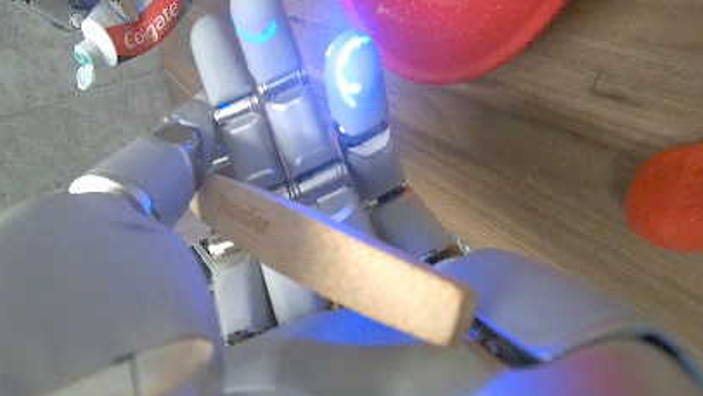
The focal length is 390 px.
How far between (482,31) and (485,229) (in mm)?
132

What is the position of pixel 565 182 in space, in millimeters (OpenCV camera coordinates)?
(121, -7, 248)

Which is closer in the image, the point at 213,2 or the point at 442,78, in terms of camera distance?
the point at 442,78

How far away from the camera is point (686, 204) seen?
17.3 cm

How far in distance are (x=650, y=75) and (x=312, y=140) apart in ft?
0.562

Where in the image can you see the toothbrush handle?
(338, 268)

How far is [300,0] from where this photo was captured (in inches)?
15.27

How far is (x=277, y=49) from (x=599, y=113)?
0.595 ft

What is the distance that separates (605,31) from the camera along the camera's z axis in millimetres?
211

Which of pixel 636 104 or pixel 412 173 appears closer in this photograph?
pixel 636 104

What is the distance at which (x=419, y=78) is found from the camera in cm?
23.3

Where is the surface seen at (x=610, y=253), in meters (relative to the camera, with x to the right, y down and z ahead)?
(0.143, 0.030, 0.241)

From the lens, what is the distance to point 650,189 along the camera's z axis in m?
0.184

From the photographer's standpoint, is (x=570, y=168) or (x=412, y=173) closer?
(x=570, y=168)

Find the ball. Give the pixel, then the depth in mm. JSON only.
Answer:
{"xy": [696, 192], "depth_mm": 174}

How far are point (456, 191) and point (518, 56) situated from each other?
9.9 centimetres

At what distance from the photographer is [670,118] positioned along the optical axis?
0.202m

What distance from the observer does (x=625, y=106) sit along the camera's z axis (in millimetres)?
214

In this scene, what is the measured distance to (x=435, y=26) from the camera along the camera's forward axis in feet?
0.809
